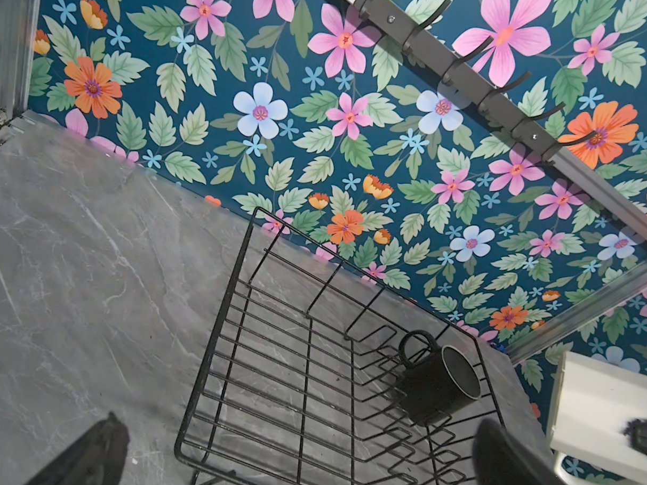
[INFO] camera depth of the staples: can't see any staples
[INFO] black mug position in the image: (438, 383)
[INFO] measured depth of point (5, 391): 12 inches
